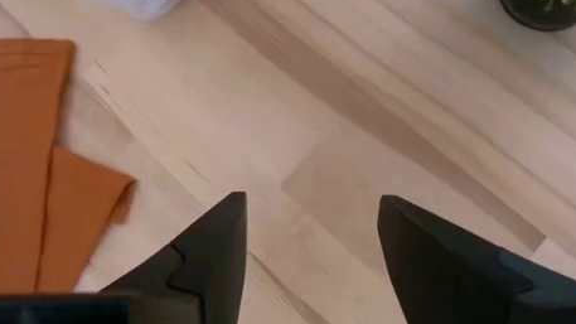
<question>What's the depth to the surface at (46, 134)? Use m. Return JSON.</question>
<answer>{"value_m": 0.304}</answer>
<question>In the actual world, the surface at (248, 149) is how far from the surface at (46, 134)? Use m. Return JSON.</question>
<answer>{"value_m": 0.159}</answer>
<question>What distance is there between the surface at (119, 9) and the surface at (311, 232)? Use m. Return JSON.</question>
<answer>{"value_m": 0.234}</answer>
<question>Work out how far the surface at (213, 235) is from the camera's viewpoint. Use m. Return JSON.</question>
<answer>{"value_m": 0.079}</answer>
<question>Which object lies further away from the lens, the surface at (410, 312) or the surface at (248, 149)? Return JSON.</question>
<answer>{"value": "surface at (248, 149)"}</answer>
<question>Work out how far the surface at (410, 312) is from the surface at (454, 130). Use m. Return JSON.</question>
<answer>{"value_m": 0.223}</answer>
